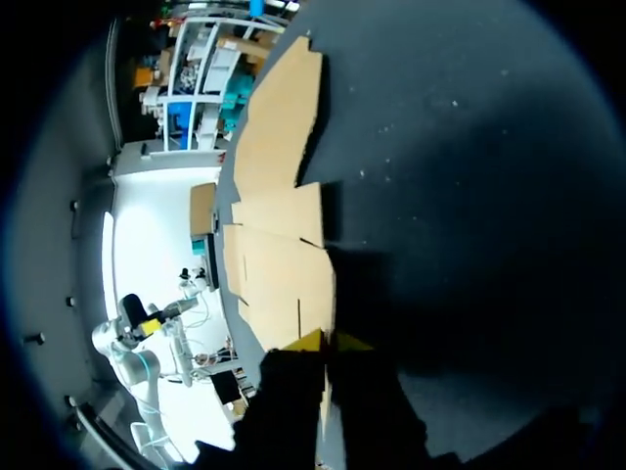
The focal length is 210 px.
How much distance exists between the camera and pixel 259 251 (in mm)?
234

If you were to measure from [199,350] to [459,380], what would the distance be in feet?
11.38

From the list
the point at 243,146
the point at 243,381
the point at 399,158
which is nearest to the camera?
the point at 399,158

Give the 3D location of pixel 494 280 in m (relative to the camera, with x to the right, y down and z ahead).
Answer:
(0.057, 0.010, 0.053)

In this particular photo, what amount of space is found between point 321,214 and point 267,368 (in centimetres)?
9.2

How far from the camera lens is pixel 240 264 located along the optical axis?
1.110ft

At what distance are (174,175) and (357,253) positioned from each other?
3795 millimetres

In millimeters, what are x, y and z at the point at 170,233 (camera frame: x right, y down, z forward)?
(-2451, -283, 2503)

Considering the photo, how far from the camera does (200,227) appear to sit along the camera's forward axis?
1.17 m

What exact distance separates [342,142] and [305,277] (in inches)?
3.72

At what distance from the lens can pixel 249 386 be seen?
75.30 inches

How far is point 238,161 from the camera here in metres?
0.31

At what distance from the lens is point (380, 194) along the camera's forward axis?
0.09 m

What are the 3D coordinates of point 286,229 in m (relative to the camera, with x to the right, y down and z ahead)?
(-0.035, -0.018, 0.168)

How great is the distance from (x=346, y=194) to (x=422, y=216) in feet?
0.16

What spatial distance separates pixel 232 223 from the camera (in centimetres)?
39.5

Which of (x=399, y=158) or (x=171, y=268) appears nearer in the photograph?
(x=399, y=158)

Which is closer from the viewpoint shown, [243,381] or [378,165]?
[378,165]

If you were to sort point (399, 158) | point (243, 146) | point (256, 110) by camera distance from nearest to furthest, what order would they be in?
point (399, 158)
point (256, 110)
point (243, 146)

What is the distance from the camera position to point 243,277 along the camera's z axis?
329 mm

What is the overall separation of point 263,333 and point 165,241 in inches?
128.38

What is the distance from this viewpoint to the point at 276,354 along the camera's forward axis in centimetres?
7.4
